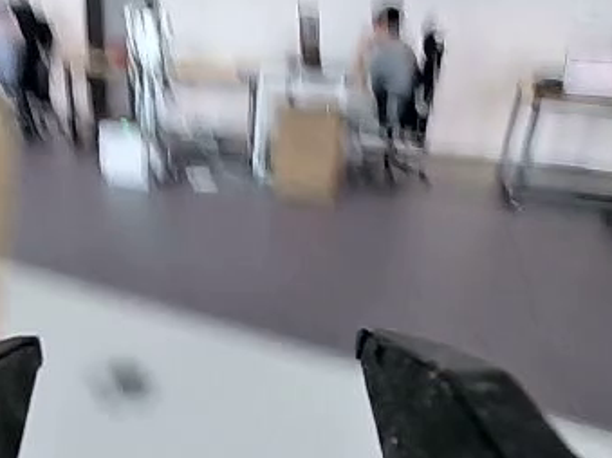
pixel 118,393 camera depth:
39.2 centimetres.
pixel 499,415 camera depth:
6.8 centimetres.
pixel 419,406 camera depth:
8.0 centimetres.
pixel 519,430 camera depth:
6.7 centimetres.
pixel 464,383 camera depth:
7.3 centimetres.
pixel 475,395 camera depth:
7.1 centimetres.
